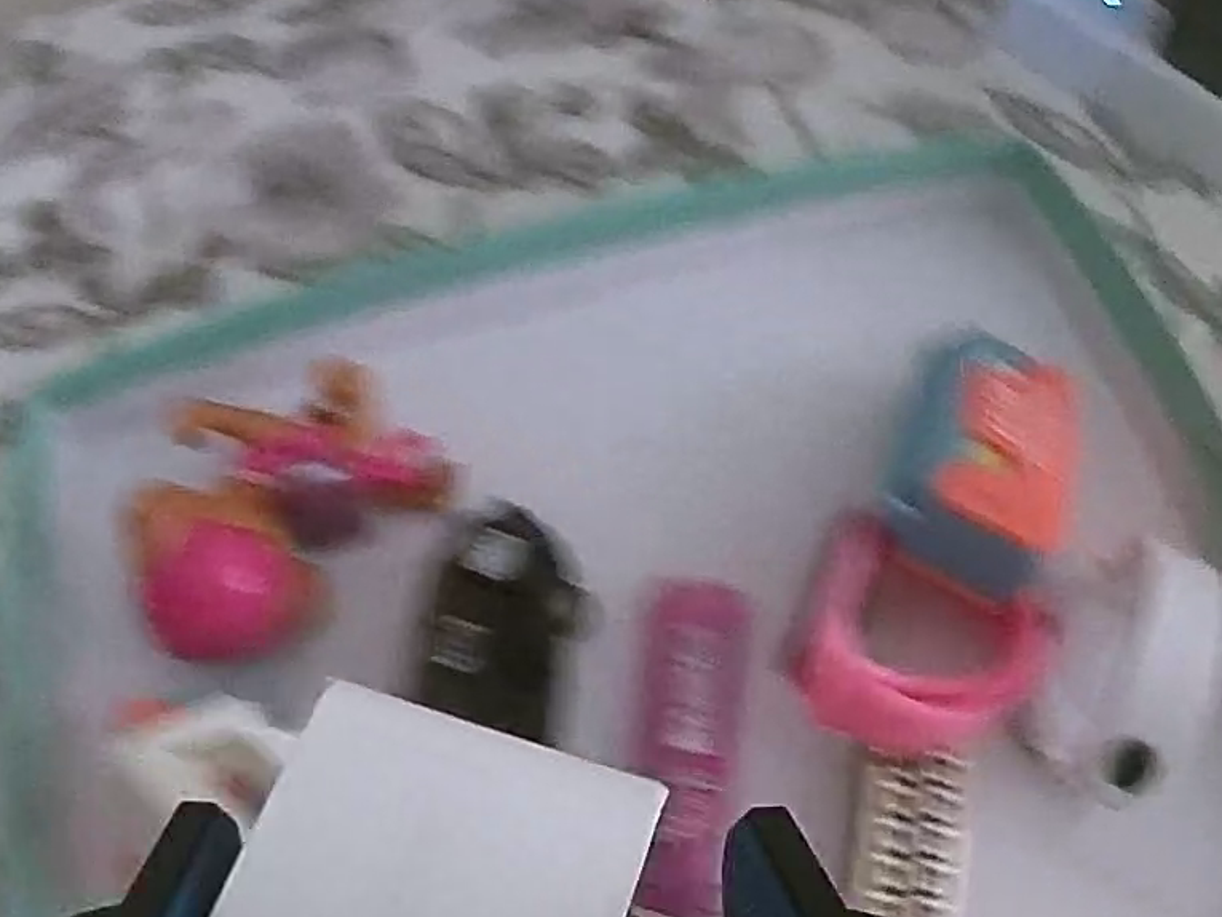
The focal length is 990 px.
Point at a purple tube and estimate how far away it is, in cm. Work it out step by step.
Pixel: (695, 716)
Edge pixels: (632, 747), (739, 757)
Span in pixels = √((739 − 632)² + (757 − 747)²) = 107 px
Physical span ≈ 2.2 cm
Distance = focal length × physical span / span in pixels = 990 × 2.2 / 107 = 20.4 cm
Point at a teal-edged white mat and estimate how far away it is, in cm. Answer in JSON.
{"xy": [1133, 435], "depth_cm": 21.6}
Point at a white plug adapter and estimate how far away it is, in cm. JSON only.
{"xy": [432, 916], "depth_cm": 9.8}
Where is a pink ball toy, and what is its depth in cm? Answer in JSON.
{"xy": [216, 596], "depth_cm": 20.6}
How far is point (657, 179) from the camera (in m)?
0.284
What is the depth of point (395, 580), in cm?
23.7
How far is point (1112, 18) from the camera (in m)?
0.252
